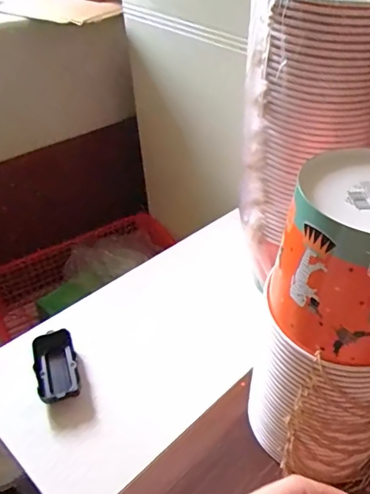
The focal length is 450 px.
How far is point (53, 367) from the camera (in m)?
0.571
